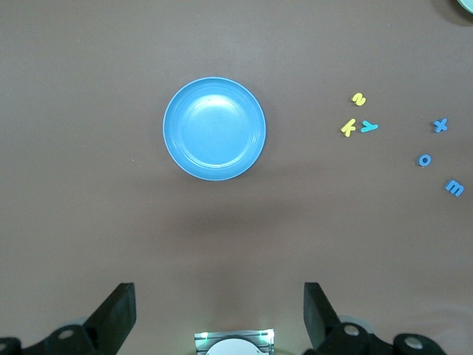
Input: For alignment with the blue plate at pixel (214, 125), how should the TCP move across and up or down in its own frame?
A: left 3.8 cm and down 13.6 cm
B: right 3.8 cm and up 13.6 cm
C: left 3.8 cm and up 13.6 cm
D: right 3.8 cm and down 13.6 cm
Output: C
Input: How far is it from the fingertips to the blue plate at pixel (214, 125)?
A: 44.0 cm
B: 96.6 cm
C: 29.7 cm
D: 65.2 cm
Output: A
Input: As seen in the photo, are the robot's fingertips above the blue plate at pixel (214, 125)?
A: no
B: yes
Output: A
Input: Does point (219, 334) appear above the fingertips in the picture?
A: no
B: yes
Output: A
